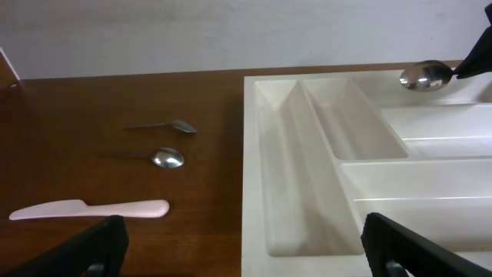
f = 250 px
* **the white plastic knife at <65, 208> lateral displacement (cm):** left 20.4
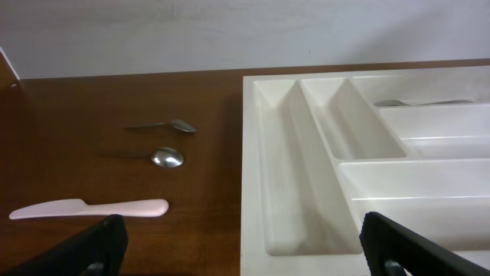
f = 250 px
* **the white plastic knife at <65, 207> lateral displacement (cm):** left 20.4
